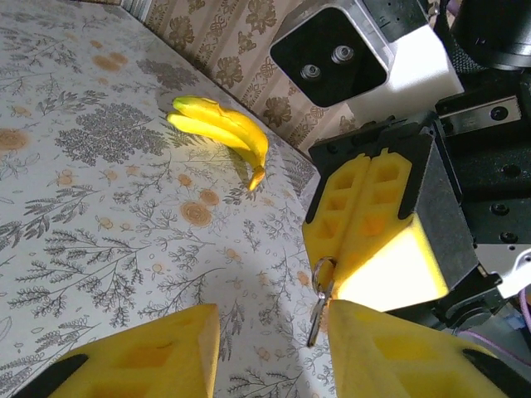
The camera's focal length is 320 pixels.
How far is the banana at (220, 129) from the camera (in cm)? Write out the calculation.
True size ≈ 15.3 cm
Edges: (182, 97), (263, 165)
Apparent size = sqrt((263 - 182)^2 + (165 - 97)^2) = 106 px
Distance = focal length * true size / apparent size = 320 * 15.3 / 106 = 46.2 cm
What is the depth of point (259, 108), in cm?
73.9
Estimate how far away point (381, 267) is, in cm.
10.7
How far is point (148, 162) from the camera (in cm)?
41.2
